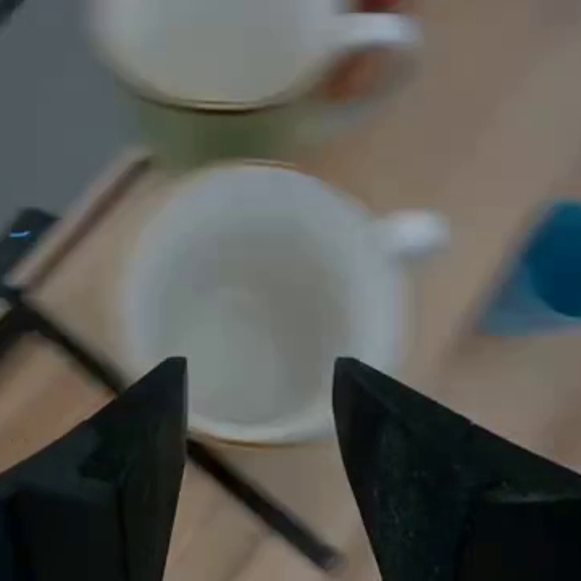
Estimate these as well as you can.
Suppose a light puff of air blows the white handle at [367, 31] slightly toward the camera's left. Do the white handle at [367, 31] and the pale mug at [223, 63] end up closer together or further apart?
Closer together.
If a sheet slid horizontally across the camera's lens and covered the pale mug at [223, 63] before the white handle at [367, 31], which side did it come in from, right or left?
Left.
